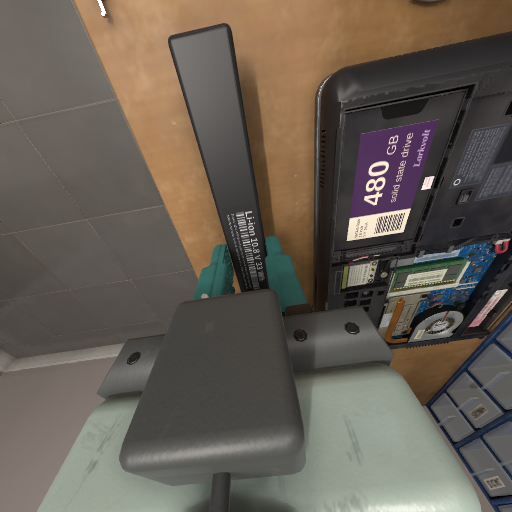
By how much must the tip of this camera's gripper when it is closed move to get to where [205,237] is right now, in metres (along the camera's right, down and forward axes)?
(-0.043, -0.016, 0.023)

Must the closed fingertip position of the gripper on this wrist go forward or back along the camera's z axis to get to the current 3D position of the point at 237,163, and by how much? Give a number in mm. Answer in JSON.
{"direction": "back", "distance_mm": 42}

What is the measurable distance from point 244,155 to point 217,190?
0.091 ft

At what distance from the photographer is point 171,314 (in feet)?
4.409

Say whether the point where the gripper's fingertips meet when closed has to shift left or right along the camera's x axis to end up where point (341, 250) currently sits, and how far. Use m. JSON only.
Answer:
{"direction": "right", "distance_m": 0.085}

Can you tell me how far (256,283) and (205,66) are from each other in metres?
0.145

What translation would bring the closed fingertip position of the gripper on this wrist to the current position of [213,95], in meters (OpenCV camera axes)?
(-0.016, -0.083, -0.060)

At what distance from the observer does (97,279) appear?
1.138 metres

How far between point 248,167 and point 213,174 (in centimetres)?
2.3

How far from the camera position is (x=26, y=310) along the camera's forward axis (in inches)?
49.35

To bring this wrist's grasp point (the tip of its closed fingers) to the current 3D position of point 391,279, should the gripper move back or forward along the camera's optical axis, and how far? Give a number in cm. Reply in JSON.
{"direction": "forward", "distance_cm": 2.7}

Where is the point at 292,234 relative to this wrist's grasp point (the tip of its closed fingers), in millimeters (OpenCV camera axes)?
(42, -20, 26)

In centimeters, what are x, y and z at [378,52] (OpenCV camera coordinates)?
(7.6, -12.6, 11.6)

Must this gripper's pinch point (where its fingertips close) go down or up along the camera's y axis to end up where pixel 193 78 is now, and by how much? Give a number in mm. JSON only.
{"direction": "up", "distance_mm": 88}

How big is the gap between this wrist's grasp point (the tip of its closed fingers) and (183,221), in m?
0.068

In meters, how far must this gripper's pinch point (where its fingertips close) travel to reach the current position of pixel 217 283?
0.053

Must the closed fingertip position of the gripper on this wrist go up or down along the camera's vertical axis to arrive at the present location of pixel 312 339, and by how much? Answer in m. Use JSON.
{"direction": "down", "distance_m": 0.030}

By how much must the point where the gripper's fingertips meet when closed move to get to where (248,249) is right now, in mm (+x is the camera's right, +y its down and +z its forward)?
(0, -4, -7)

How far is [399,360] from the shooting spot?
0.336 m

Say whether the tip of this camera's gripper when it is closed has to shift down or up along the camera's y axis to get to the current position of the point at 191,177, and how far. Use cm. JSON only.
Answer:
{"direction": "up", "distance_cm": 6.2}
